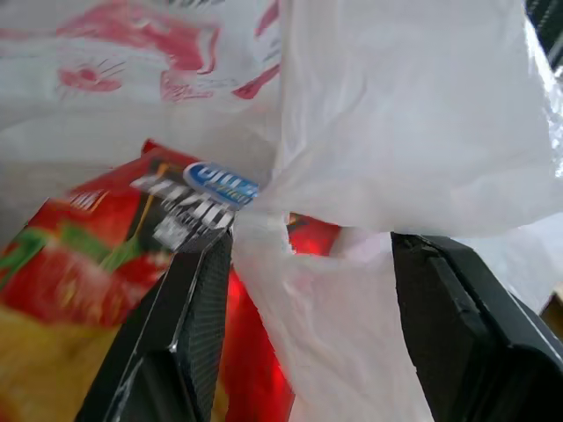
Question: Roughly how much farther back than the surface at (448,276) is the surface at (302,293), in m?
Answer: 0.046 m

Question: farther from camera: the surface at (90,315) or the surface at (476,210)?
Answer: The surface at (90,315)

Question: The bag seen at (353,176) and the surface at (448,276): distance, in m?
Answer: 0.036 m

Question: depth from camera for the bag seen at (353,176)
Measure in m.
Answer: 0.094 m

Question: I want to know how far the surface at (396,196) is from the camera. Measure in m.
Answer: 0.088 m

